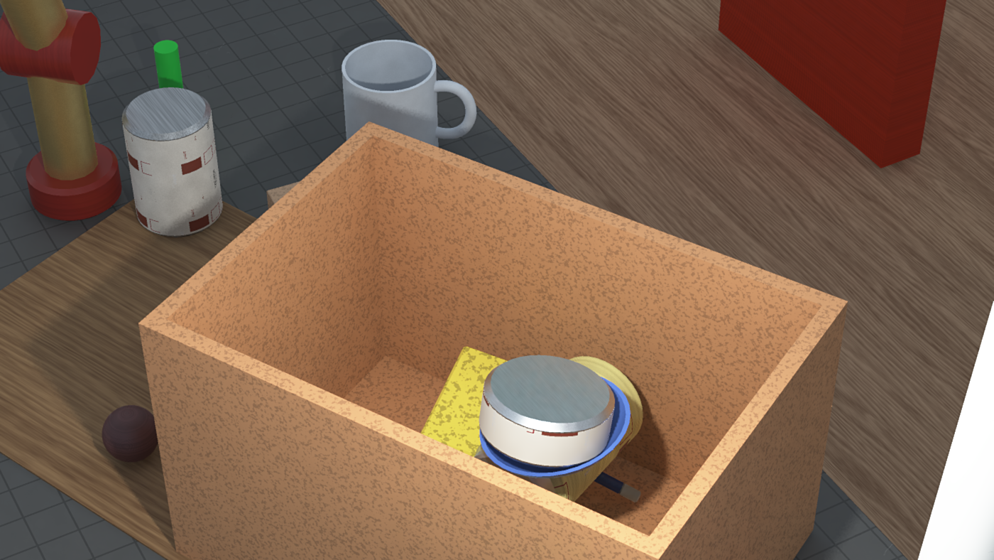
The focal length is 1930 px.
Input: distance from camera to the can at (172, 161) in m?
Output: 1.60 metres.
Input: distance from camera to the mug at (401, 105) in m?
Output: 1.68 metres.
Input: distance from camera to the ball at (130, 433) in m?
Output: 1.43 metres.
